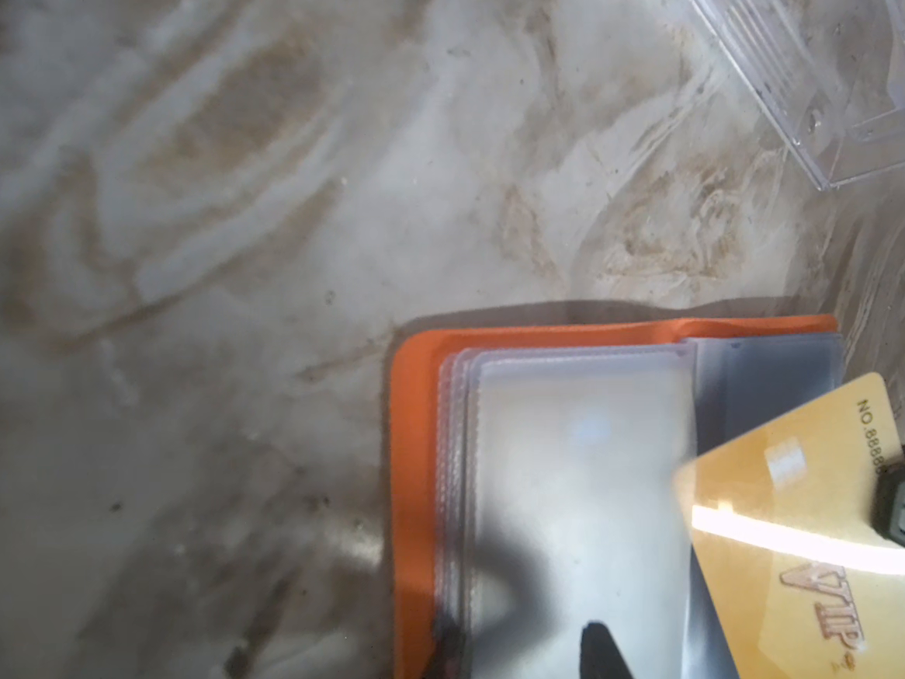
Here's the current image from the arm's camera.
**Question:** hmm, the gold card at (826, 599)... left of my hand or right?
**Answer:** Right.

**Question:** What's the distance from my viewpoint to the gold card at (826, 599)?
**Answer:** Approximately 129 mm.

